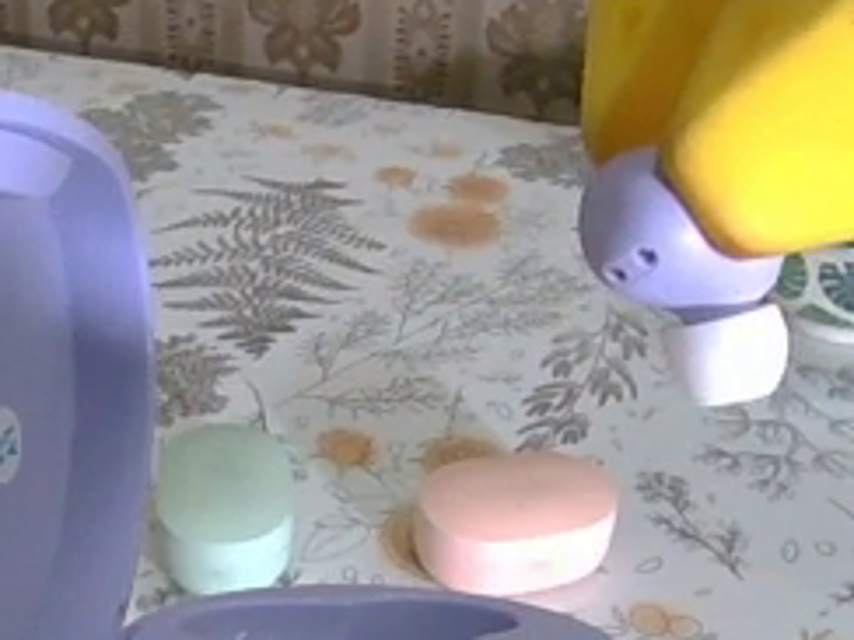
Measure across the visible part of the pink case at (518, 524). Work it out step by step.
Real size ≈ 5.7 cm
Endpoints: (414, 524), (614, 524)
Apparent size = 614 - 414 = 200 px
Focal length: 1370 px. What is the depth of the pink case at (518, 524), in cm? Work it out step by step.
Depth = focal length × real size / apparent size = 1370 × 5.7 / 200 = 39.0 cm
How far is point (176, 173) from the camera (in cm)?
63.9
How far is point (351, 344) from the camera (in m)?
0.512
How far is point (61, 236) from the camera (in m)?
0.099
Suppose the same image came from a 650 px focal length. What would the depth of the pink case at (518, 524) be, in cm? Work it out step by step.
Depth = focal length × real size / apparent size = 650 × 5.7 / 200 = 18.5 cm
